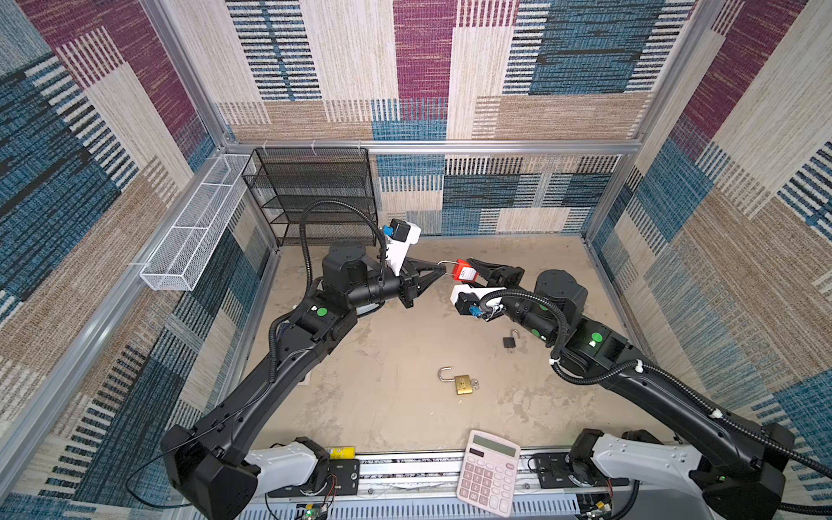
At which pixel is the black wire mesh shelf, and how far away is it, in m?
(284, 179), 1.062 m
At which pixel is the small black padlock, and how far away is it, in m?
(505, 343), 0.955 m
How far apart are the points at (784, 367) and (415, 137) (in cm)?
96.7
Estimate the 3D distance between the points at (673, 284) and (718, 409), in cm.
55.1
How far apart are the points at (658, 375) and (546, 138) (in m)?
0.77
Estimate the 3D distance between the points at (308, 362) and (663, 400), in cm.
49.0
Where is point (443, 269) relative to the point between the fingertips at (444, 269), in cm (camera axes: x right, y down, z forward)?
-0.3, 0.0, -0.6
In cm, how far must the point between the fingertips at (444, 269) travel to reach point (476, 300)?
8.7
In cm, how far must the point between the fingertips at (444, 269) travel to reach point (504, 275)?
12.6
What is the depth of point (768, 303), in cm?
63.0
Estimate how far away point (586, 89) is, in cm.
88.0
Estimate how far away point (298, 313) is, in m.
0.51
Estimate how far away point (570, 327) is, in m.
0.48
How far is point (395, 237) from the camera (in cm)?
55.1
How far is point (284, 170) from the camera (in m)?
1.05
